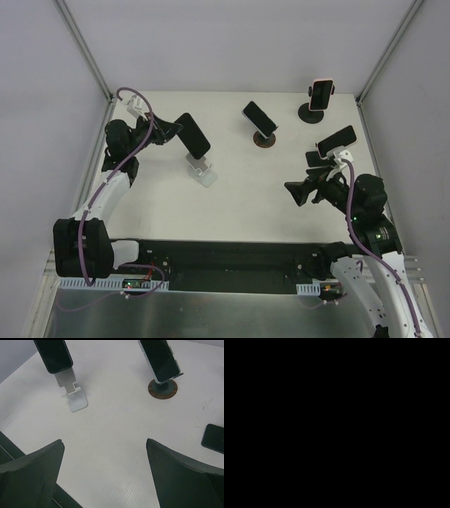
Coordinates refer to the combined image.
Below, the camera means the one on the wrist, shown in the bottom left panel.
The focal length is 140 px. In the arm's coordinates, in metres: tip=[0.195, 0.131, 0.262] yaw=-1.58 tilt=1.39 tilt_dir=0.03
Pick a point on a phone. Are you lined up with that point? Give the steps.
Phone: pixel (52, 351)
Where the gripper would land if lowered straight down: (125, 480)
Error right in the image: about -0.161 m
Error up in the image: about 0.303 m
Image right, in the arm's axes = (cos(yaw), sin(yaw)) = (cos(-1.58), sin(-1.58)) = (-0.009, -1.000)
Image up, in the arm's axes = (-sin(yaw), cos(yaw)) = (1.000, -0.009)
Move = error right * image right + error up * image up = -0.161 * (-0.009, -1.000) + 0.303 * (1.000, -0.009) = (0.304, 0.158) m
New position = tip + move = (0.195, 0.131) + (0.304, 0.158) = (0.499, 0.289) m
Length of the move = sqrt(0.304^2 + 0.158^2) = 0.343 m
Lined up (within 0.02 m)? 0.343 >= 0.02, so no
